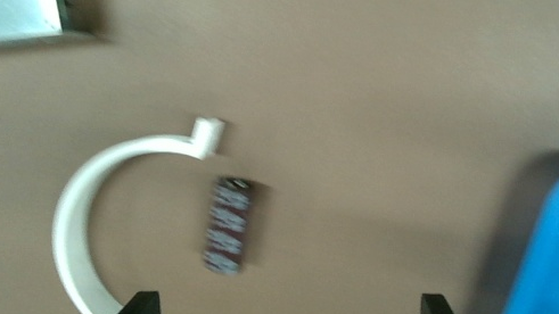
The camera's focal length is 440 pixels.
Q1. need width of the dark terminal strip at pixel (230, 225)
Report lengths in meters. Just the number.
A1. 0.025

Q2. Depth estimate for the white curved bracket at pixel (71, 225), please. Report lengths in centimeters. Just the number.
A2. 31.4

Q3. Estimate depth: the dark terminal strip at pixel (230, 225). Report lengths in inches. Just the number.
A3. 11.6

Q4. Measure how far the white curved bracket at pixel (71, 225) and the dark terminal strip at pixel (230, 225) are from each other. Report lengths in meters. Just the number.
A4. 0.120

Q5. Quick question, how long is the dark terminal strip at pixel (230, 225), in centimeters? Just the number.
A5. 6.5

